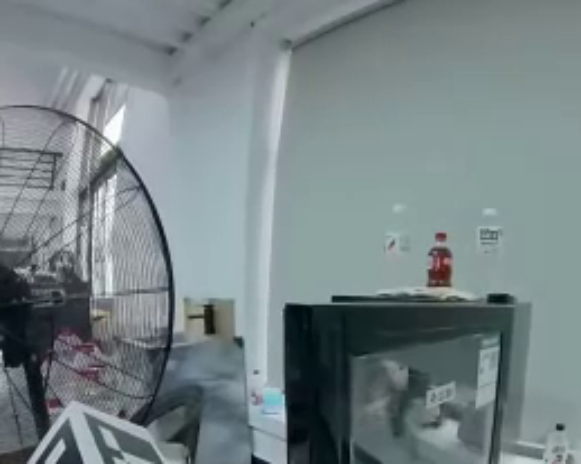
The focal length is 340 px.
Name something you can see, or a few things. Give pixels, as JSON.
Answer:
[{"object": "fridge", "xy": [393, 397]}]

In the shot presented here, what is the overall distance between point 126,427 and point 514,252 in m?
1.280

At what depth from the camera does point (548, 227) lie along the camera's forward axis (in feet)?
3.286

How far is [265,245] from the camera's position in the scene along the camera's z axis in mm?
1988

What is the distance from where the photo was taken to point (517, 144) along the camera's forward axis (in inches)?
44.77

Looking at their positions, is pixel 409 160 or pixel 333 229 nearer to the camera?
pixel 409 160

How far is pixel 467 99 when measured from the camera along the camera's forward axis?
1.314 meters

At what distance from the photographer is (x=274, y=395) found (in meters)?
1.763

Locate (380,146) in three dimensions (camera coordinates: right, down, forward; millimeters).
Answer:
(400, -409, 1598)

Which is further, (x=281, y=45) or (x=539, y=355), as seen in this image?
(x=281, y=45)

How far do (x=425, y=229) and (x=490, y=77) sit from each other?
699mm

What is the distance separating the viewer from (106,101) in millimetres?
5295

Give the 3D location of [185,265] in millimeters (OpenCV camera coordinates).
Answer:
(-716, 207, 2372)

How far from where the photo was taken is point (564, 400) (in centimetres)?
82.6

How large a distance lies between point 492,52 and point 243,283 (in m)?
1.608

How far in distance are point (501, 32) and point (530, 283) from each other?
3.541ft

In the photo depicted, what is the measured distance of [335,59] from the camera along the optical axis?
1.912 meters

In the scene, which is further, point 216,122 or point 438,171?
point 216,122
